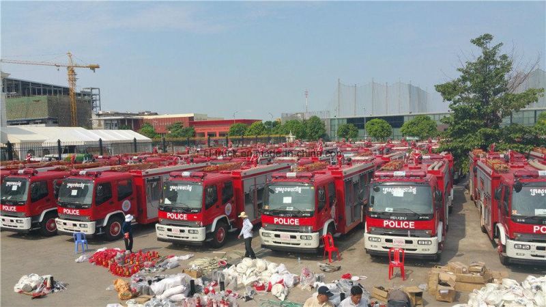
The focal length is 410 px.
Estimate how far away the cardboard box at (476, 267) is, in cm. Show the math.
Endpoints: (468, 267), (485, 267)
Physical span ≈ 40.0 cm
Apparent span = 485 - 468 = 17 px
Depth = focal length * physical span / apparent span = 410 * 40.0 / 17 = 964.7 cm
